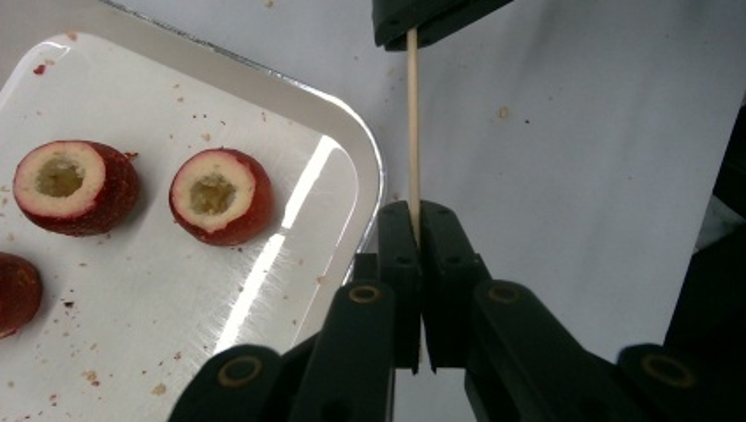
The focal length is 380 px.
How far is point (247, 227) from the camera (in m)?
0.12
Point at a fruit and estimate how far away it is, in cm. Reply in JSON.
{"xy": [220, 197], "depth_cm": 11.6}
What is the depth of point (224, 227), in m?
0.11
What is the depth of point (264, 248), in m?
0.13
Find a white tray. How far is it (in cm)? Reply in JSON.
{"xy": [159, 298], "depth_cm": 12.8}
